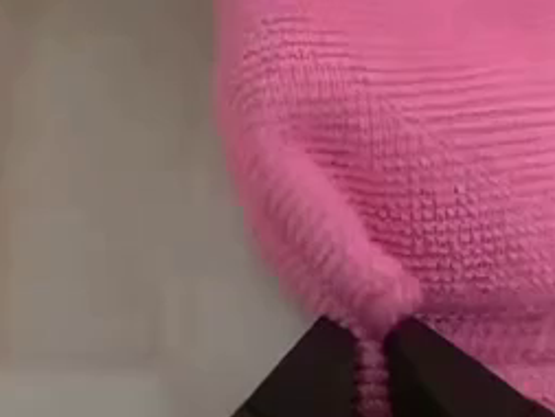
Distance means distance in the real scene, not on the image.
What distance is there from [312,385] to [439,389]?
14mm

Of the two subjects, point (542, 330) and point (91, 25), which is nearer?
point (542, 330)

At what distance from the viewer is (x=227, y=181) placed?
0.456 feet

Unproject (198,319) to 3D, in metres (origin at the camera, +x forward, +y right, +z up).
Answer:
(0.131, -0.014, -0.020)

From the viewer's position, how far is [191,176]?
0.460 feet

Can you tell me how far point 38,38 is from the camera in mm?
153

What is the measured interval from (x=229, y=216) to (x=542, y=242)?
0.057 m

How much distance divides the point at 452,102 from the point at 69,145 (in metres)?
0.076

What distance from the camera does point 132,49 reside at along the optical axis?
5.91 inches

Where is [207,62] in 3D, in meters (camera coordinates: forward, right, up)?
(0.148, -0.014, 0.030)

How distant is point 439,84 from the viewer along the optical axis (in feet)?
0.403

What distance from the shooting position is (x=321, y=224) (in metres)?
0.113

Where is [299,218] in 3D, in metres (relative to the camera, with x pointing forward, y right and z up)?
(0.114, 0.004, -0.002)

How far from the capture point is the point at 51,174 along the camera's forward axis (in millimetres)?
143

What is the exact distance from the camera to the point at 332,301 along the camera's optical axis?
0.110 meters

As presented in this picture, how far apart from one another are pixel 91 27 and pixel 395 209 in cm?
8.0

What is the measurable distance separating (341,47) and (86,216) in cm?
5.9

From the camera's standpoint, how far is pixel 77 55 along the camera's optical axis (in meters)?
0.151

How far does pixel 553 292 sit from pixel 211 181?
0.066 meters

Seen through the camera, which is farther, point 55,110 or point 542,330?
point 55,110

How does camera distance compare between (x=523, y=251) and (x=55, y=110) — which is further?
(x=55, y=110)
